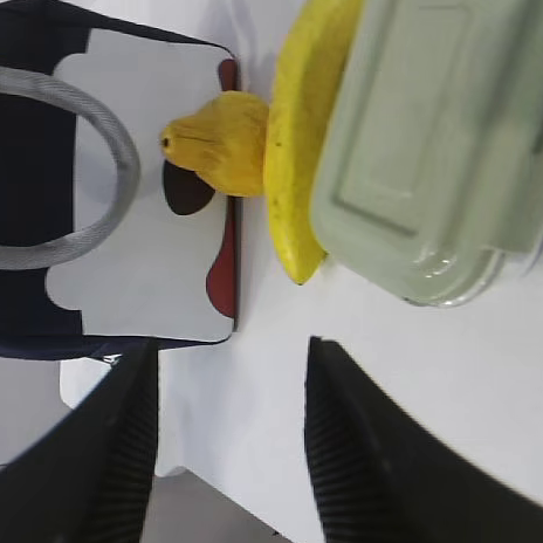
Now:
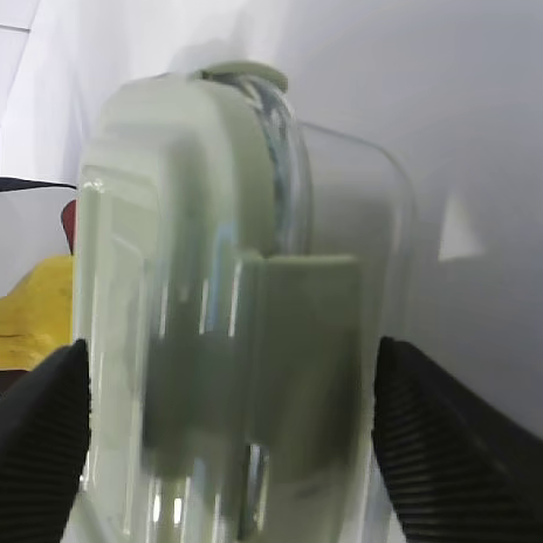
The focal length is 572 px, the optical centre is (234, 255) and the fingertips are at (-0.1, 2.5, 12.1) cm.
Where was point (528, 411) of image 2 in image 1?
out of view
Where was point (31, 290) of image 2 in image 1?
[221, 110]
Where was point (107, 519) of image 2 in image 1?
[375, 198]
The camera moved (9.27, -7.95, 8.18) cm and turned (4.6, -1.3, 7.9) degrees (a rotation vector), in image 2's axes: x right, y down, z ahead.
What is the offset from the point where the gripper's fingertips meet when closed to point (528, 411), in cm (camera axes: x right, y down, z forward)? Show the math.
Same point in image 1: out of view, so can't triangulate
Estimated depth: about 10.9 cm
Right of the camera = (x - centre x) * depth / focal length = (528 - 234) * 10.9 / 572 = 5.6 cm
Down from the camera = (y - centre y) * depth / focal length = (411 - 255) * 10.9 / 572 = 3.0 cm
Offset = (right, down, depth) - fingertips = (5.6, 3.0, 10.9) - (-0.1, 2.5, 12.1) = (5.7, 0.5, -1.2) cm
Between the fingers? no
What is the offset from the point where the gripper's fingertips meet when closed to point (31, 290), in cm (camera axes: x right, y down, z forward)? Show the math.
Same point in image 1: (221, 110)
Lens distortion: small
Corrected for the turn = (221, 110) rotated by (-4.6, 1.3, -7.9) degrees = (218, 160)
Disparity in x = 218 - 31 = 187 px
Pixels from centre = 218 - 234 = -16 px
Depth = (focal length * move right - pixels from centre * move ahead) / disparity = (572 * 9.27 - (-16) * 8.18) / 187 = (5302.44 - (-130.88)) / 187 = 5433.32 / 187 = 29.1 cm
Right of the camera = (x - centre x) * depth / focal length = (31 - 234) * 29.1 / 572 = -10.3 cm
Down from the camera = (y - centre y) * depth / focal length = (290 - 255) * 29.1 / 572 = 1.8 cm
Offset = (right, down, depth) - fingertips = (-10.3, 1.8, 29.1) - (-0.1, 2.5, 12.1) = (-10.2, -0.7, 17.0) cm
Between the fingers? no
